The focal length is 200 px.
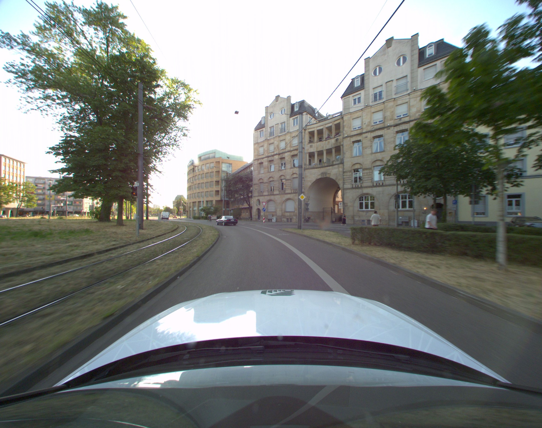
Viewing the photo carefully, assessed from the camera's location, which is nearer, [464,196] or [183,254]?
[183,254]

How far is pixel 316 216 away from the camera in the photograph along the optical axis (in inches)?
1556

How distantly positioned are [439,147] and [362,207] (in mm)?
32295

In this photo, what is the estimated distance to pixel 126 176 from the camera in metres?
16.6

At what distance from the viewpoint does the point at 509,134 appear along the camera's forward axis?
4440 millimetres

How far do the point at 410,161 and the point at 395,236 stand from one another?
33.0ft

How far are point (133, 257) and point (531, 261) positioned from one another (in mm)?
11561

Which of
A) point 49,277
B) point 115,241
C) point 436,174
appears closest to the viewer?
point 49,277

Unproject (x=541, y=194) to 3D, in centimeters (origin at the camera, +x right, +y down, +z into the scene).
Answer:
(2548, -168, 1940)

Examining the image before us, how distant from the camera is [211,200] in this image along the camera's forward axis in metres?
75.4

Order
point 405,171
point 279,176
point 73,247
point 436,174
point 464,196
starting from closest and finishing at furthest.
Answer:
point 73,247 < point 436,174 < point 405,171 < point 464,196 < point 279,176

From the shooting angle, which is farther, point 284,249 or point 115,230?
point 115,230

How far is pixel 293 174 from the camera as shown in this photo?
38439 mm

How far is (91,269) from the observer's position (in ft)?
18.0

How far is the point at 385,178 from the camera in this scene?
28209 mm

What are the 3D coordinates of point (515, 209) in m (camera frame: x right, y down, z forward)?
(24.50, -0.36, 20.62)

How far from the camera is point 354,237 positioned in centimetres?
914

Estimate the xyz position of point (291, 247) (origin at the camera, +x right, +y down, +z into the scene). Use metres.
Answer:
(0.75, 1.54, 9.25)

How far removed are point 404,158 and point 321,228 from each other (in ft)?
35.9

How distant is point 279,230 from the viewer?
1862 centimetres

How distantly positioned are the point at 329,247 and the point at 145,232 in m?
12.0

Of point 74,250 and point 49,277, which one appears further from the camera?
point 74,250

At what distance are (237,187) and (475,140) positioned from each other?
4207 centimetres
